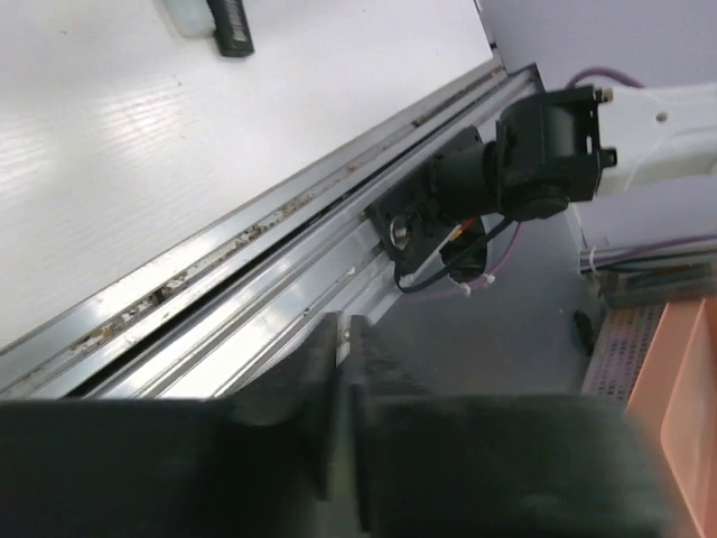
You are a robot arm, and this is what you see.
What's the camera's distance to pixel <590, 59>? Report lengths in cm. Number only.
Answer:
54.1
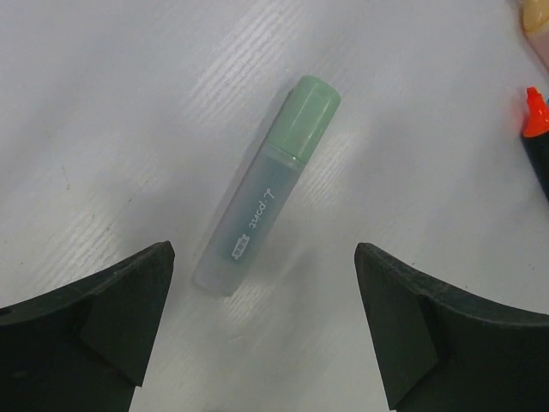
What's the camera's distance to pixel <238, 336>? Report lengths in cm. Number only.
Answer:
18.6
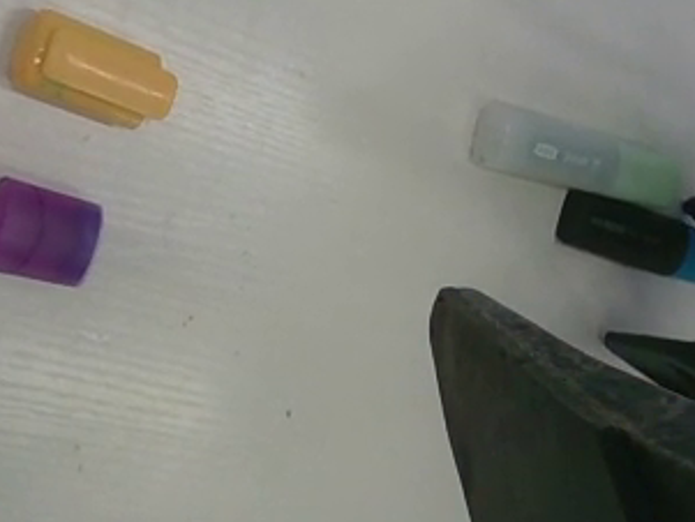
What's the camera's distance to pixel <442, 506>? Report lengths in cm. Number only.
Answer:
39.7
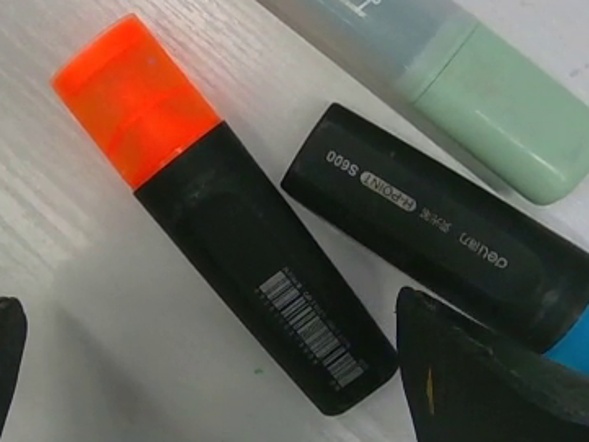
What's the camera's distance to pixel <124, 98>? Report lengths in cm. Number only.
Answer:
14.1
